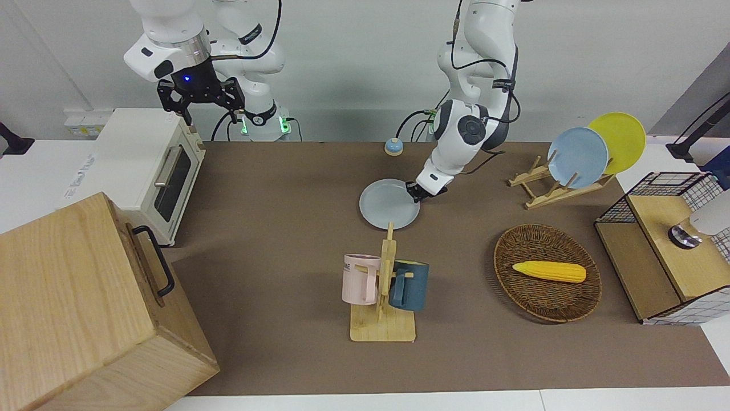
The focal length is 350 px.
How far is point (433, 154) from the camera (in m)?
0.872
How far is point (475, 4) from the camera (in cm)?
80.1
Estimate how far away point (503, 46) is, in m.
0.809
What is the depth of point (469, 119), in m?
0.780
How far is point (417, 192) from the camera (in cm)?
103.9
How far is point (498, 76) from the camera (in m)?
0.857
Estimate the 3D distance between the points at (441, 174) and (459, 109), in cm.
16.1
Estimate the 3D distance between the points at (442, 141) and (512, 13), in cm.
32.3
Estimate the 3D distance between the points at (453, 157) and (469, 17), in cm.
32.7
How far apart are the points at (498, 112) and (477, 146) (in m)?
0.144
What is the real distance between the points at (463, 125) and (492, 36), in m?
0.223
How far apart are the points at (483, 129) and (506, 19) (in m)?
0.256
